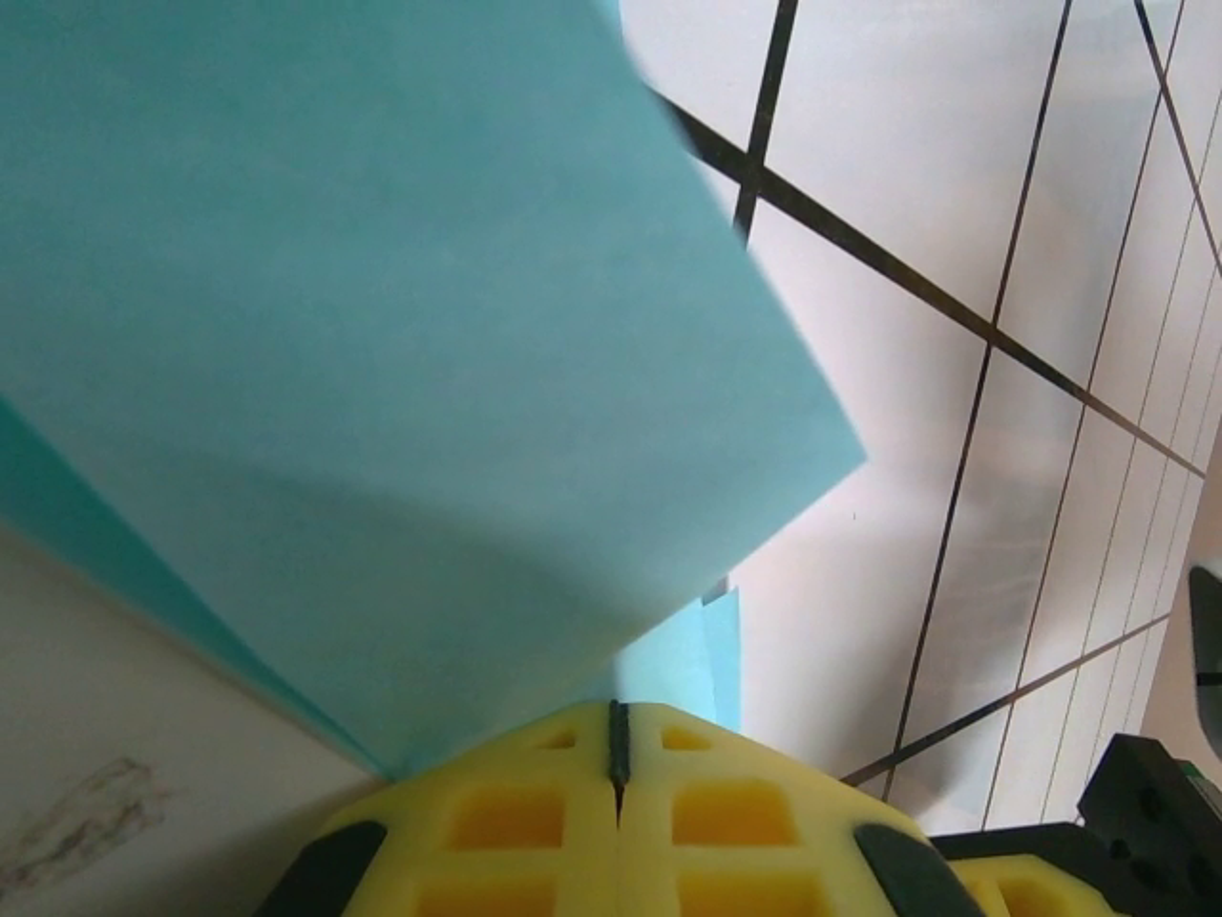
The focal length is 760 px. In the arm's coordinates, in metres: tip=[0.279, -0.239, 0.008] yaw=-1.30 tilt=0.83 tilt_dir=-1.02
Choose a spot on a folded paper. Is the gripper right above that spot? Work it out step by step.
Folded paper: pixel (382, 344)
Spot straight below the gripper: (603, 729)
Gap right in the image ≈ -0.026 m
Gap up in the image ≈ 0.051 m
Image right, in the arm's axes = (cos(yaw), sin(yaw)) = (cos(-1.30), sin(-1.30)) = (0.267, -0.964)
Image up, in the arm's axes = (-sin(yaw), cos(yaw)) = (0.964, 0.267)
Move = gap right × image right + gap up × image up = -0.026 × (0.267, -0.964) + 0.051 × (0.964, 0.267) = (0.042, 0.039) m
Target = tip + move = (0.279, -0.239) + (0.042, 0.039) = (0.321, -0.200) m
Distance to move = √(0.042² + 0.039²) = 0.057 m
Lined up (within 0.02 m)? 0.057 ≥ 0.02, so no
